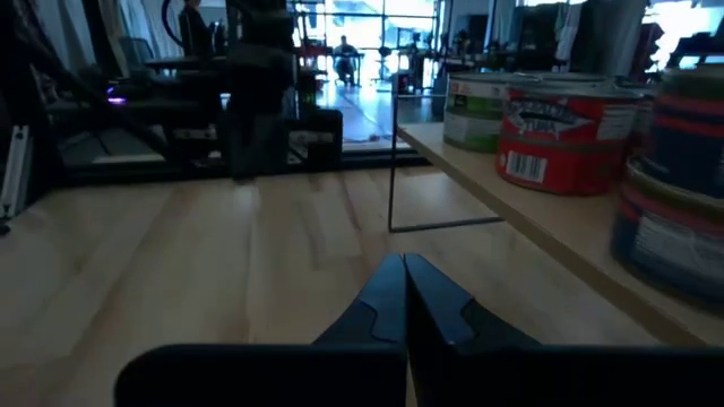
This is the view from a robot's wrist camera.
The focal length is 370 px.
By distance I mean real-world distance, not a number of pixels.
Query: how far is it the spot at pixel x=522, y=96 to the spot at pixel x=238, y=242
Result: 0.370 m.
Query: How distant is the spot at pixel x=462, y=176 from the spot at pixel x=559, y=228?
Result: 0.097 m.
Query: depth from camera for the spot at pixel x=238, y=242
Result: 0.471 m.
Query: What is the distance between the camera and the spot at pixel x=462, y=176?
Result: 0.288 m.
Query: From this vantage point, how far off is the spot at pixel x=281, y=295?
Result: 0.377 m.
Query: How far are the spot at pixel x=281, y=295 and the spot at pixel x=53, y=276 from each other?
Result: 0.258 m.
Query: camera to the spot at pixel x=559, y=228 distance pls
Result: 0.204 m.
